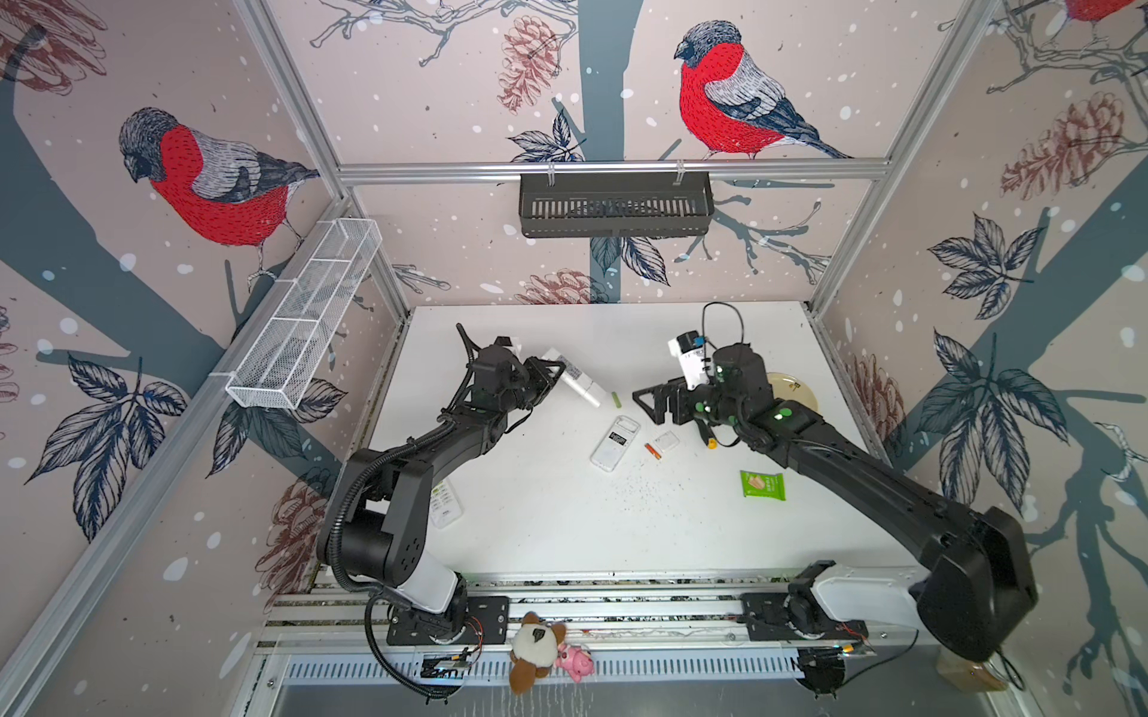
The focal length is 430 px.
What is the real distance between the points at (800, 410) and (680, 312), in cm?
67.8
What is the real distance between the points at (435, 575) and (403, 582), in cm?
14.4
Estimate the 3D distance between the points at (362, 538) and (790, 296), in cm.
118.2
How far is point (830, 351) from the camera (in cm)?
119.0
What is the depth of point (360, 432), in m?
1.04
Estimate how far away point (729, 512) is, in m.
0.88
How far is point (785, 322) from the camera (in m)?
1.19
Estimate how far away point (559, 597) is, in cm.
77.7
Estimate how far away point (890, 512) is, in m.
0.46
